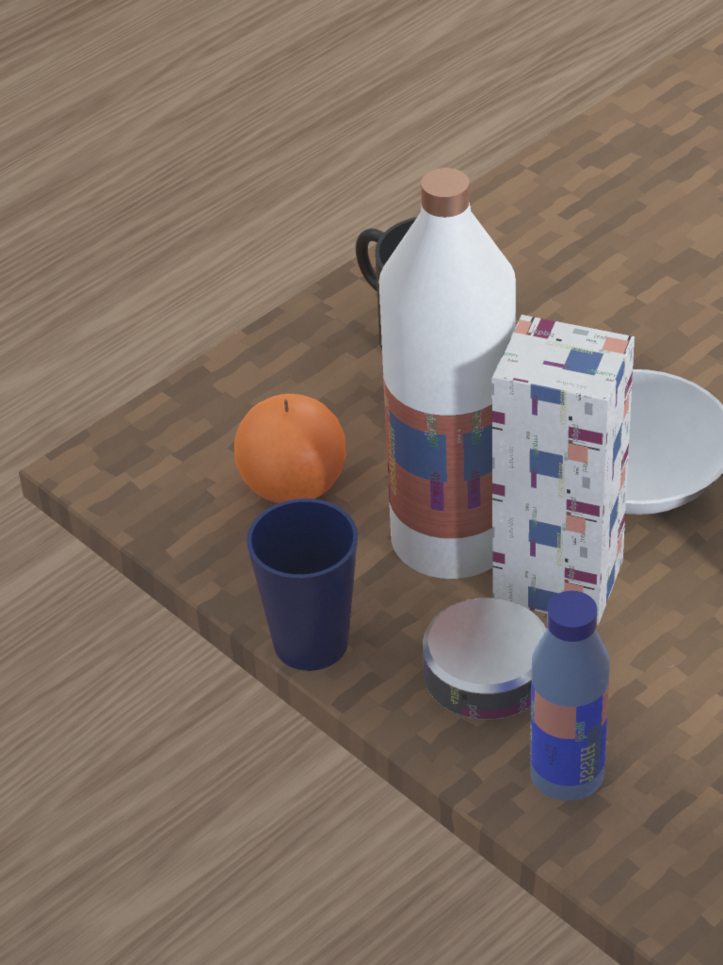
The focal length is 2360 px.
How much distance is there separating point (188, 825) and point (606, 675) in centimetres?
106.2

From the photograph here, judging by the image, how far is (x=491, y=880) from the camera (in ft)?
7.75

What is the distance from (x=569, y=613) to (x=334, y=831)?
3.434ft

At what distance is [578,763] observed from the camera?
1483 millimetres

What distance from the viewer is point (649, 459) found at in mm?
1725

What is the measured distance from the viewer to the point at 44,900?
2.37 metres

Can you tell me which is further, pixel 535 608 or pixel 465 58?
pixel 465 58

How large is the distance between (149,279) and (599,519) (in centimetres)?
161.0

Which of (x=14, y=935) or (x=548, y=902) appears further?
(x=14, y=935)

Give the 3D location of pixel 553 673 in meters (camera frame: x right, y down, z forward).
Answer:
(0.116, 0.116, 1.433)

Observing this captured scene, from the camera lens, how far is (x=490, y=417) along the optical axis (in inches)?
61.35

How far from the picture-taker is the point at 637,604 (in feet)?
5.34

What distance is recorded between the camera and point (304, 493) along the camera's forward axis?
1679 millimetres

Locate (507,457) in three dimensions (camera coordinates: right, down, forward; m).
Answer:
(0.095, -0.016, 1.535)

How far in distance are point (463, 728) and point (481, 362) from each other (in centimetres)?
24.2

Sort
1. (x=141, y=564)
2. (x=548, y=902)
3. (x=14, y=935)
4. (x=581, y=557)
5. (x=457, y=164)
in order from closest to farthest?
(x=548, y=902), (x=581, y=557), (x=141, y=564), (x=14, y=935), (x=457, y=164)

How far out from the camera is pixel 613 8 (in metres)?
3.48
